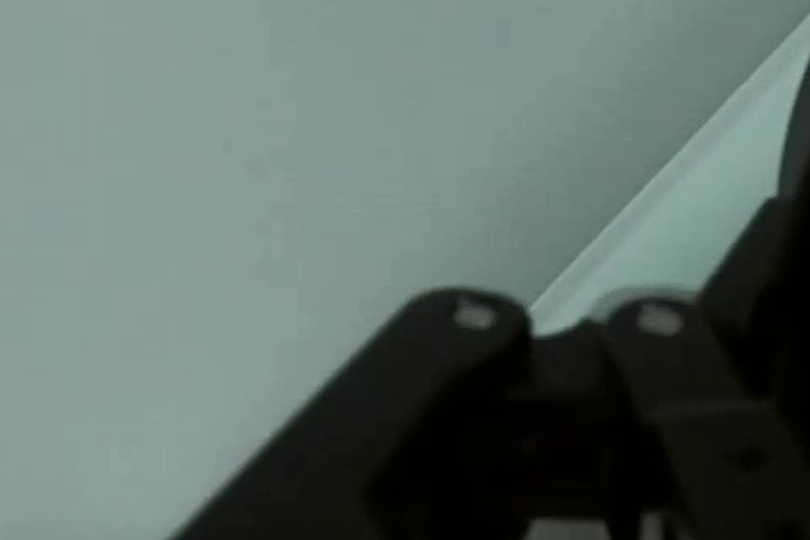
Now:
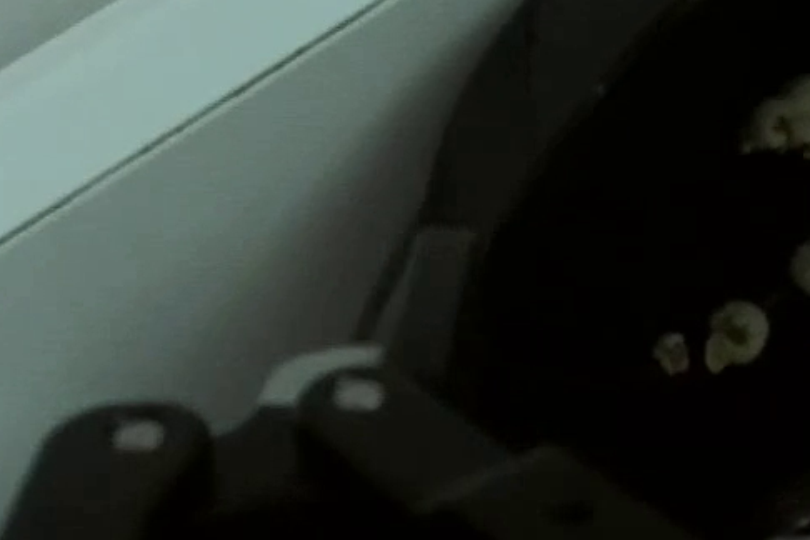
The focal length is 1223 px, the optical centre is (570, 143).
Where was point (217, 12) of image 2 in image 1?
[712, 202]
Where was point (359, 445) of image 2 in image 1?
on the gripper
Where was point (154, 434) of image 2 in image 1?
on the gripper
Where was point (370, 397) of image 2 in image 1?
on the gripper
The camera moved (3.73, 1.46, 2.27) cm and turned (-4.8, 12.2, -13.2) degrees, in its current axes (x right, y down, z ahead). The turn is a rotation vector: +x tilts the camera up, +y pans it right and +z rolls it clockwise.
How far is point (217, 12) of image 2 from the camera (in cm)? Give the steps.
Match in image 1: (712, 202)
Lens distortion: small
Corrected for the turn = (712, 202) rotated by (4.8, -12.2, 13.2) degrees = (447, 101)
Parallax in x = 447 - 217 = 230 px
Pixels from centre = 447 - 570 = -123 px
Depth = (focal length · move right - pixels from centre · move ahead) / parallax = (1223 · 3.73 - (-123) · 2.27) / 230 = (4561.79 - (-279.21)) / 230 = 4841 / 230 = 21.0 cm
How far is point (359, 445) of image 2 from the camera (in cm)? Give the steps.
Match in image 1: it moves with the camera, so can't triangulate
Depth ≈ 10.8 cm
